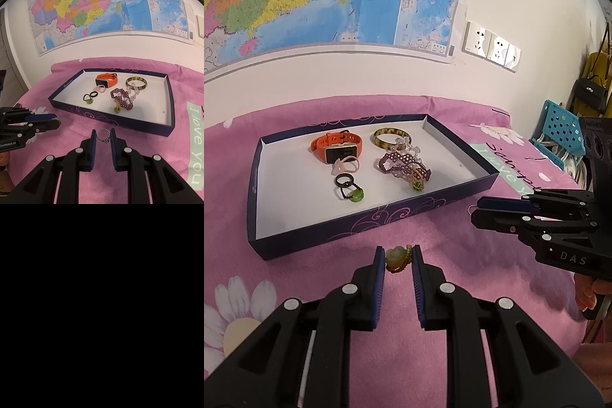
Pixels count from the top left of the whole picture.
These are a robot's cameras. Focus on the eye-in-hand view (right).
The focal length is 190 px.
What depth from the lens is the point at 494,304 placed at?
2.75 inches

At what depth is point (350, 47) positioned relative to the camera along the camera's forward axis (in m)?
0.25

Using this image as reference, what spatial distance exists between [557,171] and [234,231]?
0.63m

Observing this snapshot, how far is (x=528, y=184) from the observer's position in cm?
30.6

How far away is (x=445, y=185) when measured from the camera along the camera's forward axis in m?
0.25

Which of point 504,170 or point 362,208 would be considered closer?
point 362,208

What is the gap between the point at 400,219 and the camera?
19.6 cm

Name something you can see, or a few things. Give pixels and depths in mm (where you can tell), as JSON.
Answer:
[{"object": "green heart pendant ring", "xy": [395, 259]}, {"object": "tray", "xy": [364, 220], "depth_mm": 164}, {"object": "pink cloth", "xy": [223, 220]}]

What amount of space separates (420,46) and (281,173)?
1.206ft

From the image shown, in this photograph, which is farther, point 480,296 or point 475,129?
point 475,129

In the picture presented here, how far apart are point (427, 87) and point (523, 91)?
1.418 ft

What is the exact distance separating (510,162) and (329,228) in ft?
1.14

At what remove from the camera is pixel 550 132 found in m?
0.68

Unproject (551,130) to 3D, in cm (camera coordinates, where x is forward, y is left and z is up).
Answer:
(66.6, -67.5, 33.6)

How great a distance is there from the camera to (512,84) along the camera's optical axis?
0.49m

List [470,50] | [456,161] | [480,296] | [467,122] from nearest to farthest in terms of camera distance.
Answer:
1. [480,296]
2. [456,161]
3. [470,50]
4. [467,122]

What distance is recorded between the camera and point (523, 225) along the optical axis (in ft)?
0.41

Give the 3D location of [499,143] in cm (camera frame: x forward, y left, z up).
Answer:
(40.2, -21.7, 14.2)
